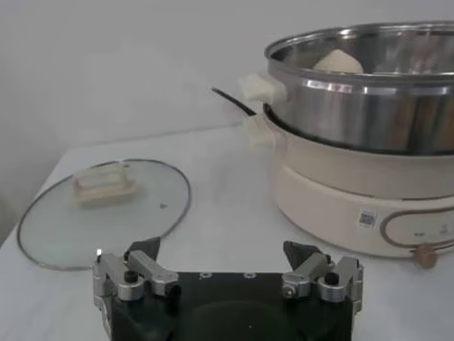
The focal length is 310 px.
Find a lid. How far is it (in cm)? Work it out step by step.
Location: (117, 204)
Opposite edges: (20, 245), (187, 179)
Apparent span = √((187 - 20)² + (245 - 179)²) = 180 px
Actual span ≈ 27.4 cm
Distance = focal length × actual span / apparent span = 310 × 27.4 / 180 = 47.2 cm
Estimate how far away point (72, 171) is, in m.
0.62
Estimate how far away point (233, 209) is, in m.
0.47
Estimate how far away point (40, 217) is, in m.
0.49
